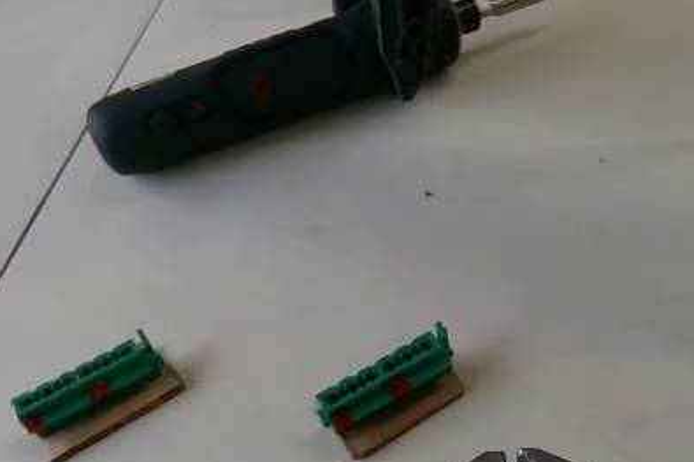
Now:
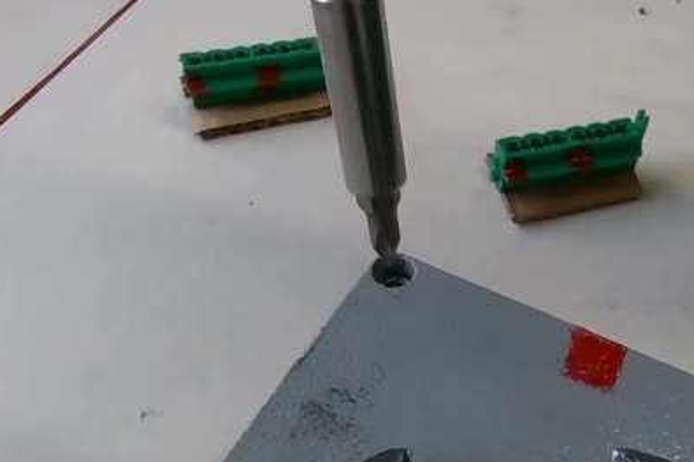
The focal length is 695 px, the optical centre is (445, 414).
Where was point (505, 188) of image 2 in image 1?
[337, 431]
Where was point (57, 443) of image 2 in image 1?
out of view
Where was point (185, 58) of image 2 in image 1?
[17, 403]
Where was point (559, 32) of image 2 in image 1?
[359, 239]
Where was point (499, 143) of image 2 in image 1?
[318, 397]
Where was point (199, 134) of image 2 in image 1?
out of view
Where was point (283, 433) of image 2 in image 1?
out of view
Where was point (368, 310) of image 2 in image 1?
out of view
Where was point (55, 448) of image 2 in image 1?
out of view
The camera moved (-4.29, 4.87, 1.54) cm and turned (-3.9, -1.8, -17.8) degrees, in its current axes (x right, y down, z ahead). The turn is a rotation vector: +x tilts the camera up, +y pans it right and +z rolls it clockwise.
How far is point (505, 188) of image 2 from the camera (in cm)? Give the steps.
In image 1: (337, 431)
Lens distortion: small
Without the rotation = (337, 431) rotated by (3.9, 1.8, 17.8) degrees = (366, 354)
Shift in y = 354 - 188 = 166 px
Pixels from centre = 354 - 414 = -60 px
Depth = (focal length · move down - pixels from centre · move ahead) / shift = (695 · 4.87 - (-60) · 1.54) / 166 = (3384.65 - (-92.4)) / 166 = 3477.05 / 166 = 20.9 cm
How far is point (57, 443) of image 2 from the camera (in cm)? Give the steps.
In image 1: out of view, so can't triangulate
Depth by eye ≈ 16.1 cm
